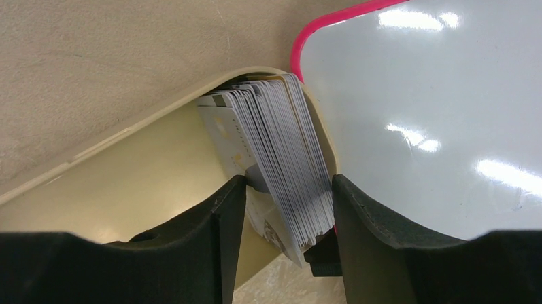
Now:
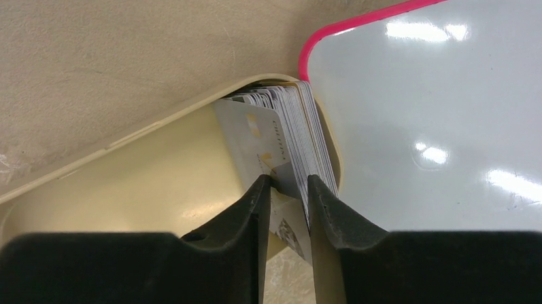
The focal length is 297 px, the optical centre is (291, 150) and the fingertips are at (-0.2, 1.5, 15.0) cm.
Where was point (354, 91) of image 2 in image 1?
[351, 85]
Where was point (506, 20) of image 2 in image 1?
[509, 11]
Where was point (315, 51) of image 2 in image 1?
[309, 42]
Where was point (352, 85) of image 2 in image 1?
[349, 78]
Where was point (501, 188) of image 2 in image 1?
[507, 188]
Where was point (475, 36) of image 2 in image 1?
[476, 27]
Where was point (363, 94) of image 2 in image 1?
[360, 87]
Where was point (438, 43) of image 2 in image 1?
[438, 35]
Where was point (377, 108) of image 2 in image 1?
[374, 102]
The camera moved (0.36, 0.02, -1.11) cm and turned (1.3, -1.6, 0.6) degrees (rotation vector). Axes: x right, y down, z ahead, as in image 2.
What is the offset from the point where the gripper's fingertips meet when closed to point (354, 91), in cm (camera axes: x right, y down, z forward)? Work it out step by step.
In image 1: (351, 85)
Lens distortion: small
Without the rotation = (351, 85) rotated by (-1.3, 1.6, -0.6) degrees = (359, 91)
Disparity in x = 359 - 354 = 5 px, too small to triangulate
Estimated depth ~ 19.8 cm
Right of the camera = (x - centre x) * depth / focal length = (354 - 291) * 19.8 / 297 = 4.2 cm
Down from the camera = (y - centre y) * depth / focal length = (91 - 150) * 19.8 / 297 = -3.9 cm
Offset = (right, down, depth) - fingertips = (4.2, -3.9, 19.8) - (-0.2, 1.5, 15.0) = (4.4, -5.4, 4.8) cm
Would closing now pinch that exact spot? no
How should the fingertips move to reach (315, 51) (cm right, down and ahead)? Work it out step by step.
In image 1: (309, 42)
Lens distortion: small
Without the rotation = (309, 42) rotated by (-1.3, 1.6, -0.6) degrees = (316, 49)
Disparity in y = 49 - 51 = -2 px, too small to triangulate
Estimated depth ~ 19.1 cm
Right of the camera = (x - centre x) * depth / focal length = (315 - 291) * 19.1 / 297 = 1.5 cm
Down from the camera = (y - centre y) * depth / focal length = (51 - 150) * 19.1 / 297 = -6.4 cm
Offset = (right, down, depth) - fingertips = (1.5, -6.4, 19.1) - (-0.2, 1.5, 15.0) = (1.7, -7.9, 4.1) cm
Would closing now pinch that exact spot? no
